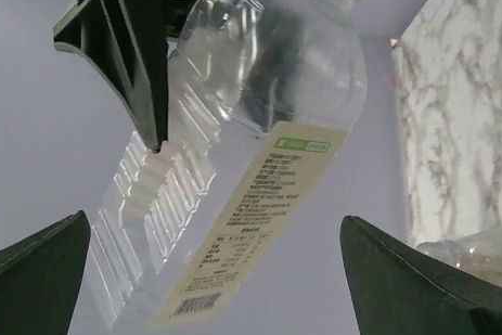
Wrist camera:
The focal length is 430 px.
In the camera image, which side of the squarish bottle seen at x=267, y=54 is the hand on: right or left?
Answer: left
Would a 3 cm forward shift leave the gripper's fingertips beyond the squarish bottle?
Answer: no
